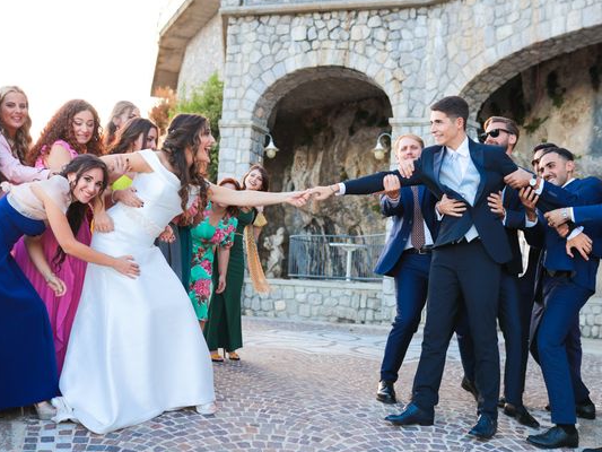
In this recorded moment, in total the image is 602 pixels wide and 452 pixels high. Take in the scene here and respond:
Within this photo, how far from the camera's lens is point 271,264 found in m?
15.8

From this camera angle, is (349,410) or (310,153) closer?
(349,410)

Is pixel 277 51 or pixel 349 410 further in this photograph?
pixel 277 51

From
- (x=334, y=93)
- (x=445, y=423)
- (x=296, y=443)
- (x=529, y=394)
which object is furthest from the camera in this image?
(x=334, y=93)

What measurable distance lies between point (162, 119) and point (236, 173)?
6.40 meters

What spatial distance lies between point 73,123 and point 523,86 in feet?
32.9

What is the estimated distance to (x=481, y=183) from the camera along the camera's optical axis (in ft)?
11.2

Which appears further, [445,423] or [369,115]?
[369,115]

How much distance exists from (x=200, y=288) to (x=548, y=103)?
30.0 ft

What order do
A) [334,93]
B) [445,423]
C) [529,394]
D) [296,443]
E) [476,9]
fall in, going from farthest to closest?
[334,93]
[476,9]
[529,394]
[445,423]
[296,443]

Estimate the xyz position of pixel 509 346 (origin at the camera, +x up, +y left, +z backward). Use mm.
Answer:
(-738, -1282, -3590)

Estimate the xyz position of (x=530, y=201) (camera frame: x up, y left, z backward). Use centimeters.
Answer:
(14, -135, -346)

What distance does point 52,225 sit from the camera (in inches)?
123

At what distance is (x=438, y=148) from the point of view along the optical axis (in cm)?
360

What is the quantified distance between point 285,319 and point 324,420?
765 cm

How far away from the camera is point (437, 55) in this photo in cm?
1033

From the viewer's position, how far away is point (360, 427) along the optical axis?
3.33m

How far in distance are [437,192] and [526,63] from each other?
7.46 m

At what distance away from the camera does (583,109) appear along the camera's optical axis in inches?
434

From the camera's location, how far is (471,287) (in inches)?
134

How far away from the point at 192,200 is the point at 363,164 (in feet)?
37.5

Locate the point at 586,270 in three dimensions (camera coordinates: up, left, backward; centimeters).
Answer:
(-27, -172, -354)

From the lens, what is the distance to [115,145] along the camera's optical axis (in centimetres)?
403
